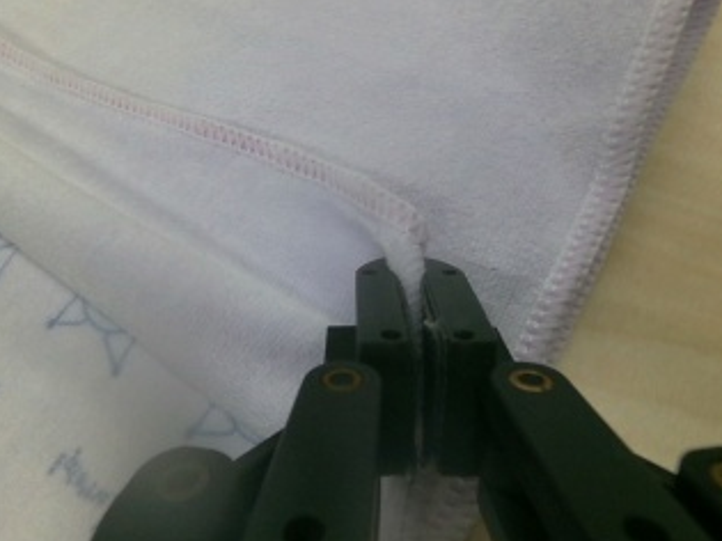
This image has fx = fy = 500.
distance from camera to the hem at (406, 241): 0.11m
the surface at (299, 345) z distance from camera: 0.11m
est. distance the hem at (406, 241) to the surface at (482, 388): 0.04m
sensor-to-surface at (560, 106) distance: 0.12m
est. distance the surface at (539, 333) to the surface at (709, 198): 0.06m
range offset the surface at (409, 129) behind the surface at (539, 333): 0.04m
the surface at (10, 461) depth value: 0.11m
